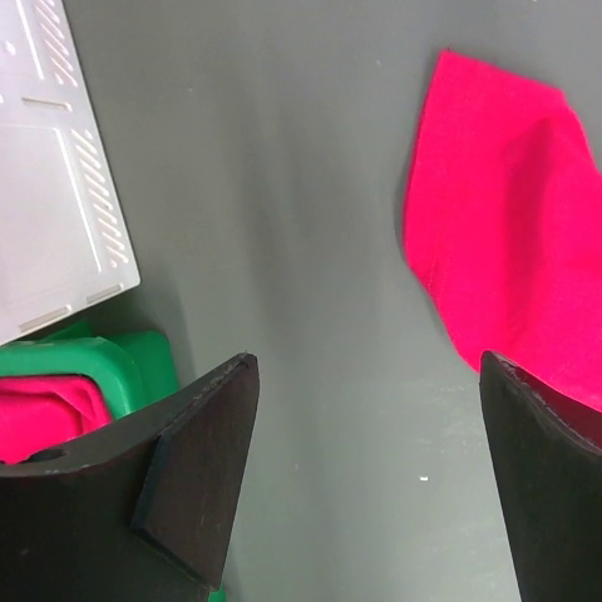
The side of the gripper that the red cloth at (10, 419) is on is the left.
